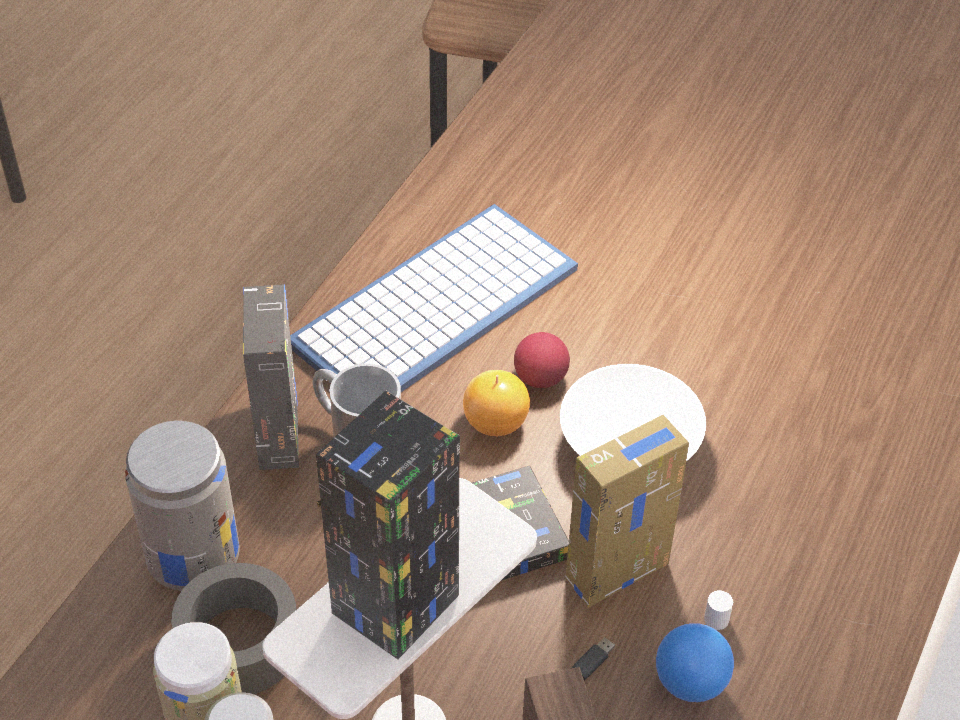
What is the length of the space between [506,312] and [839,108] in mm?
541

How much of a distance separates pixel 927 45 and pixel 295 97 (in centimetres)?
145.2

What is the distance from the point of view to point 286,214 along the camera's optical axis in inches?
115.43

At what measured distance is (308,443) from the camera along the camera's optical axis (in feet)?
5.236

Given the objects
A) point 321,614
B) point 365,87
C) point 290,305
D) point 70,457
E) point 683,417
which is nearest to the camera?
point 321,614

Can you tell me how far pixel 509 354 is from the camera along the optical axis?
1679mm

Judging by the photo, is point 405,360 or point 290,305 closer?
point 405,360

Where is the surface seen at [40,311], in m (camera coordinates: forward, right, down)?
(2.762, -0.749, -0.083)

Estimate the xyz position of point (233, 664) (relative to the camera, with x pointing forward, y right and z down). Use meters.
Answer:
(1.279, -0.195, 0.240)

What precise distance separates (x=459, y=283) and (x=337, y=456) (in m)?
0.677

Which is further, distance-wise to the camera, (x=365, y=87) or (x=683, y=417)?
(x=365, y=87)

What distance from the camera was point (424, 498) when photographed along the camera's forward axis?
108.3 cm

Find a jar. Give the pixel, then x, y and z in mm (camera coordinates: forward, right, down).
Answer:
(194, 670), at (1254, -221, 240)

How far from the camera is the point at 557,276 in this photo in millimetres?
1738

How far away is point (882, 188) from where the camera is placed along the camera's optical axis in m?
1.859

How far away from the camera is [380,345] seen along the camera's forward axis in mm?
1662

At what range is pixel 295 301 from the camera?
2.785m

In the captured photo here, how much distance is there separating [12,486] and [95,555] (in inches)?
7.74
